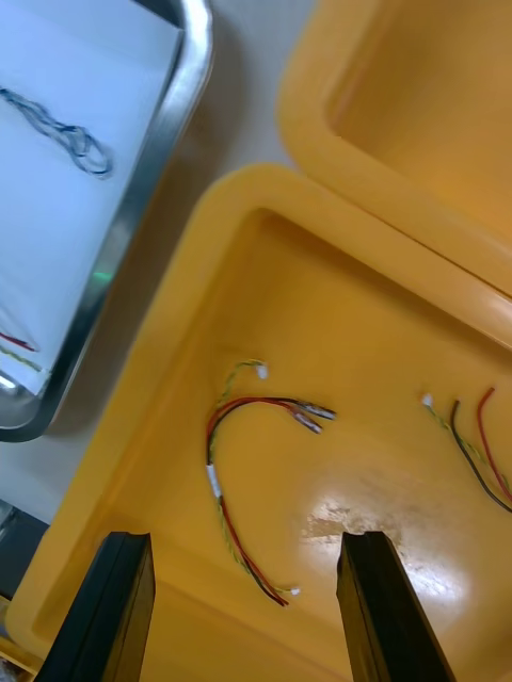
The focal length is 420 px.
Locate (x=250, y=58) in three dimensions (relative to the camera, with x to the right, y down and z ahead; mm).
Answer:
(1, -128, 189)

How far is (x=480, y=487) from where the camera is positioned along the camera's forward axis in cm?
24.4

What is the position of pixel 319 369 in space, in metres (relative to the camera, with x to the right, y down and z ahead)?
(0.040, 0.016, 0.232)

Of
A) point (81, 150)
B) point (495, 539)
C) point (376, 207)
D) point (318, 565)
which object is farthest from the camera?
point (318, 565)

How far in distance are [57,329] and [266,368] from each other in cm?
12.4

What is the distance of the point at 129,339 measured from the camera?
0.245 meters

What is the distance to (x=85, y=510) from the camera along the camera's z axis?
0.205 m

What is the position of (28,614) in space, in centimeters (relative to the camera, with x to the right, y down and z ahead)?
(-12.3, 15.5, 23.5)

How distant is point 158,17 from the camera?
183 millimetres

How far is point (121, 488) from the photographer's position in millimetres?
281

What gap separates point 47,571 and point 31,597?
0.024 m

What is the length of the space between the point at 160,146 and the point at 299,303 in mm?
100

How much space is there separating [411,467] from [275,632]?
0.559 feet

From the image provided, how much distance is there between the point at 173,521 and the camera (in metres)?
0.283

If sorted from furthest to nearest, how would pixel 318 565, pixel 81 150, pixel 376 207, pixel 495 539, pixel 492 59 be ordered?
1. pixel 318 565
2. pixel 495 539
3. pixel 81 150
4. pixel 492 59
5. pixel 376 207

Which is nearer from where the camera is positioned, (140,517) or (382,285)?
(382,285)

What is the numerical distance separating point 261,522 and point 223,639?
0.103 m

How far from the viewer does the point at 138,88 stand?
0.640ft

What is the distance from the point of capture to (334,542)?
0.890 feet

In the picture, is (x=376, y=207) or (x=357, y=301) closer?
(x=376, y=207)

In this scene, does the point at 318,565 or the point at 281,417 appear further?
the point at 318,565

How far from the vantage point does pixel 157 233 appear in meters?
0.222

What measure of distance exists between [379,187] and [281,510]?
0.677 feet
